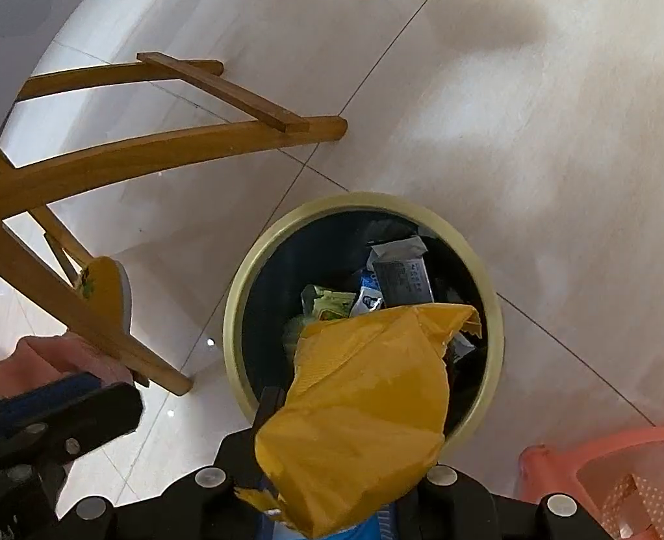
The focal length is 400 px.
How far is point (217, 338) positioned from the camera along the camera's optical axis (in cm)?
69.6

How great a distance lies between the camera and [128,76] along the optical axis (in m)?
0.61

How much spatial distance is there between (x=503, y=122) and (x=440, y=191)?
0.514ft

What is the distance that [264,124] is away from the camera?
19.88 inches

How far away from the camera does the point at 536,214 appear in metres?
0.53

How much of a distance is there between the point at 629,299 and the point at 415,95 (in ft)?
1.51

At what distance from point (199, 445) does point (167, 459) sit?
0.349ft

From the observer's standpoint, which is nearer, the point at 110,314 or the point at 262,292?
the point at 262,292

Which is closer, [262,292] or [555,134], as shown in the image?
[262,292]

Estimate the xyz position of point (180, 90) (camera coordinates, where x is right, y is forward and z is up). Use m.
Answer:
(-0.343, 0.812, 0.423)

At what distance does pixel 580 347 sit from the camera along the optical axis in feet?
1.57

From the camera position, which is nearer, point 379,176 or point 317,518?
point 317,518

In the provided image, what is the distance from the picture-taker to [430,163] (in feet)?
1.94

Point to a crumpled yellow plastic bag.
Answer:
(366, 411)

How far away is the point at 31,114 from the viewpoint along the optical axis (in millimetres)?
1148

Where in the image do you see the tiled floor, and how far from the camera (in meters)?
(568, 119), 0.516 meters

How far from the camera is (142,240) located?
0.80 metres

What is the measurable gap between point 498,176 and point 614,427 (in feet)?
1.35

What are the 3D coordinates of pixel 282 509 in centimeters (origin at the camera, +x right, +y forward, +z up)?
(-1.0, 6.8, -4.7)
